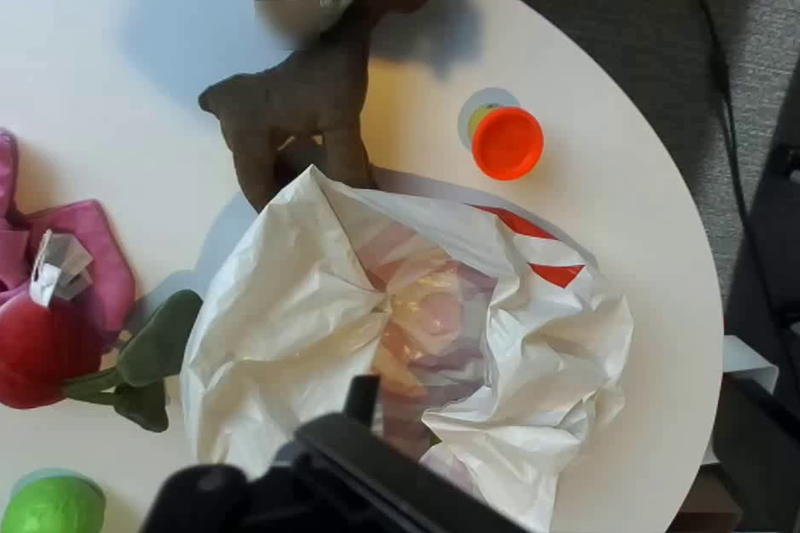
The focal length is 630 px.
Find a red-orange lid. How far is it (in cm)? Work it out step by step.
Pixel: (507, 142)
Edge pixels: (481, 170), (534, 117)
Apparent size = √((534 - 481)² + (170 - 117)²) = 75 px
Physical size ≈ 5.1 cm
Distance = focal length · physical size / apparent size = 630 · 5.1 / 75 = 42.8 cm
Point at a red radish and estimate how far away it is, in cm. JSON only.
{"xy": [38, 351], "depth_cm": 41.8}
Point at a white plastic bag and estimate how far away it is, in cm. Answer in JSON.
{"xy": [268, 334], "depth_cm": 44.4}
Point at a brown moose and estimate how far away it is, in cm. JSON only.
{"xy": [302, 106], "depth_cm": 41.0}
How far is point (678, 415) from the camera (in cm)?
66.8
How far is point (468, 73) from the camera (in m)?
0.472
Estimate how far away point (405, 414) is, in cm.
58.8
